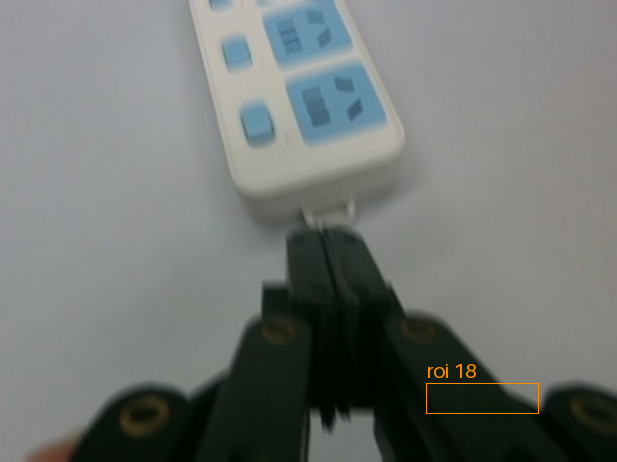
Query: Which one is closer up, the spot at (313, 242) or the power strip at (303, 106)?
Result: the spot at (313, 242)
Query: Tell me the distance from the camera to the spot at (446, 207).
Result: 186 mm
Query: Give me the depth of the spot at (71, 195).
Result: 201 mm
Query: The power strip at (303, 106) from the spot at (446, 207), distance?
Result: 75 mm
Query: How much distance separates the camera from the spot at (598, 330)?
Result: 163 mm
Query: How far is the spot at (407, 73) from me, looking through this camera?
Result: 217 mm
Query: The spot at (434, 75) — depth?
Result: 215 mm
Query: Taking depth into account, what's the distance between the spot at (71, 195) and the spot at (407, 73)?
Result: 178 mm
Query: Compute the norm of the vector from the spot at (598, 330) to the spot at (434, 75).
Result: 135 mm
